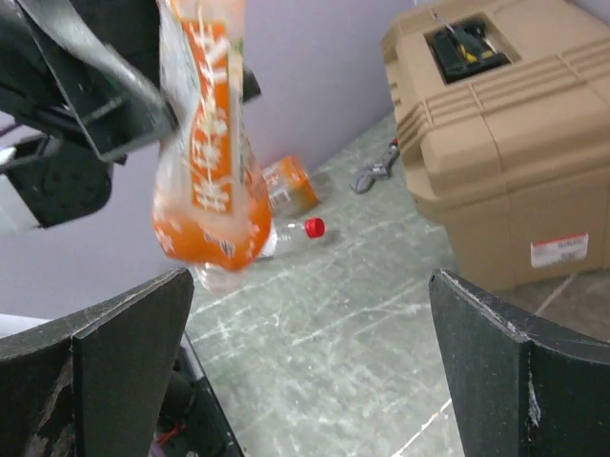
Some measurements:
**Question:** Say the depth of the spot at pixel (97, 311). [metres] Leave out the unit.
**Answer:** 0.103

**Question:** Say the depth of the spot at pixel (559, 269). [metres] Leave out the unit.
**Answer:** 0.436

**Question:** Say the depth of the spot at pixel (116, 309). [metres] Leave out the unit.
**Answer:** 0.103

**Question:** Say the depth of the spot at pixel (156, 132). [metres] Leave out the unit.
**Answer:** 0.206

**Question:** Say the depth of the spot at pixel (581, 336). [metres] Leave out the unit.
**Answer:** 0.082

